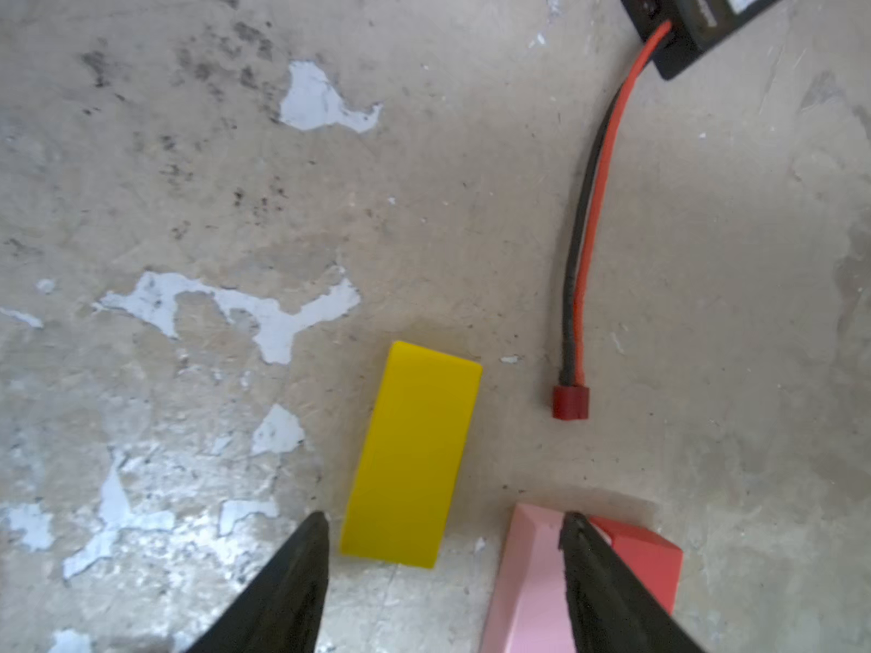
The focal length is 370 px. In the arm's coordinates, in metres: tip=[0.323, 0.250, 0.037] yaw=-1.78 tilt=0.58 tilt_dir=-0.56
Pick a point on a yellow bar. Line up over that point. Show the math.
Yellow bar: pixel (412, 454)
Going straight down, the gripper lands at: (432, 516)
Gap right in the picture ≈ -0.005 m
Gap up in the picture ≈ 0.016 m
Picture right, in the arm's axes = (cos(yaw), sin(yaw)) = (cos(-1.78), sin(-1.78)) = (-0.208, -0.978)
Picture up, in the arm's axes = (-sin(yaw), cos(yaw)) = (0.978, -0.208)
Move = gap right × picture right + gap up × picture up = -0.005 × (-0.208, -0.978) + 0.016 × (0.978, -0.208) = (0.017, 0.002) m
Goal = tip + move = (0.323, 0.250) + (0.017, 0.002) = (0.340, 0.252) m
Length of the move = √(0.017² + 0.002²) = 0.017 m
Lined up before the move (within 0.02 m)? 0.017 < 0.02, so yes
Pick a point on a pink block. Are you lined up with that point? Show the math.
Pink block: pixel (532, 582)
Going straight down, the gripper lands at: (432, 516)
Gap right in the picture ≈ 0.032 m
Gap up in the picture ≈ -0.023 m
Picture right, in the arm's axes = (cos(yaw), sin(yaw)) = (cos(-1.78), sin(-1.78)) = (-0.208, -0.978)
Picture up, in the arm's axes = (-sin(yaw), cos(yaw)) = (0.978, -0.208)
Move = gap right × picture right + gap up × picture up = 0.032 × (-0.208, -0.978) + (-0.023) × (0.978, -0.208) = (-0.029, -0.027) m
Goal = tip + move = (0.323, 0.250) + (-0.029, -0.027) = (0.294, 0.223) m
Length of the move = √((-0.029)² + (-0.027)²) = 0.040 m
Lined up (within 0.02 m)? 0.040 ≥ 0.02, so no
